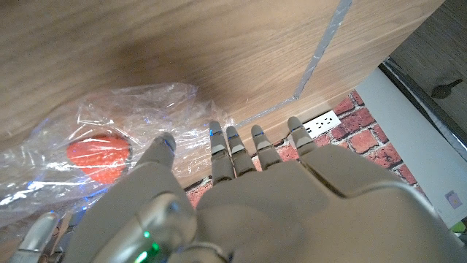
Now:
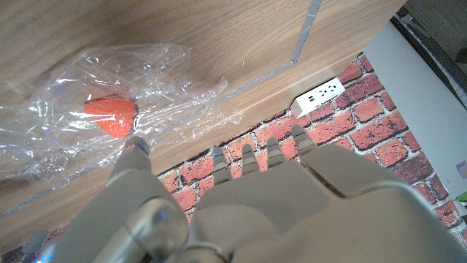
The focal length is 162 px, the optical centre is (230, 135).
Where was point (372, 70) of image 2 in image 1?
[363, 103]
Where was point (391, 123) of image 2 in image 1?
[386, 156]
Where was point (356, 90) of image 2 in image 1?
[350, 121]
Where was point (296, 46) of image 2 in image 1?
[299, 84]
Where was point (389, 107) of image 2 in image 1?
[382, 140]
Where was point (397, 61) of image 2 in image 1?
[380, 94]
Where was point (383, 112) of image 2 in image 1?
[377, 144]
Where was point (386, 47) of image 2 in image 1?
[369, 81]
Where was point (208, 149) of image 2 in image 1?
[202, 179]
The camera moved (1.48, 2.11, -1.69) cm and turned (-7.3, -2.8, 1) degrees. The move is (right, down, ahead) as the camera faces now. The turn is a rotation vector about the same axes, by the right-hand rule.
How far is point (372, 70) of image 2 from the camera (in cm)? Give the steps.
Same point in image 1: (363, 103)
Lens distortion: small, but non-square pixels can throw off triangulation
Depth ≈ 56.3 cm
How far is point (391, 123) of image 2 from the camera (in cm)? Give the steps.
Same point in image 1: (386, 156)
Lens distortion: small
Without the rotation = (386, 156) rotated by (7.3, 2.8, -1) degrees = (401, 133)
Parallax in x = 401 - 391 = 10 px
Pixels from centre = 401 - 230 = 171 px
Depth = (focal length * move right - pixels from centre * move ahead) / parallax = (162 * 1.48 - 171 * (-1.69)) / 10 = (239.76 - (-288.99)) / 10 = 528.75 / 10 = 52.9 cm
